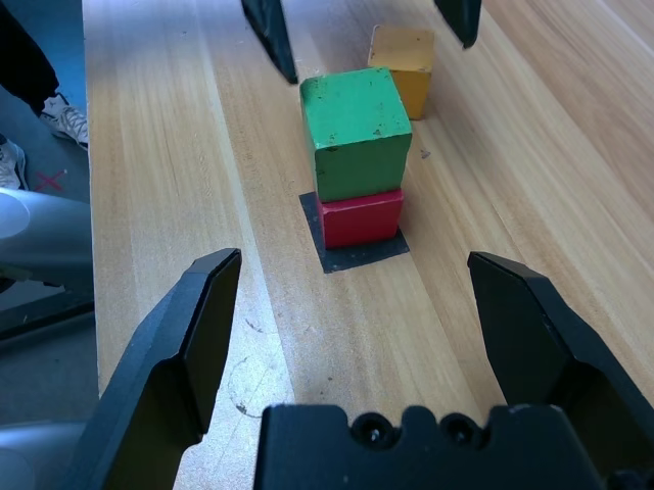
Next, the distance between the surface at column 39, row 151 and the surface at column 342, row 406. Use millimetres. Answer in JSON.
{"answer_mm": 1433}
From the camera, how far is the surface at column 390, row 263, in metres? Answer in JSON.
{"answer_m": 0.222}
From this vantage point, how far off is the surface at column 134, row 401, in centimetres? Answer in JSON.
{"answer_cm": 6.9}
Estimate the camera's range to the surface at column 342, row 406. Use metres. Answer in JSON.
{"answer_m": 0.189}
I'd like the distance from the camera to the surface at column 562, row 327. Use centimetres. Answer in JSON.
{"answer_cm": 8.5}
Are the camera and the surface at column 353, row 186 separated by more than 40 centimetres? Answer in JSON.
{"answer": false}
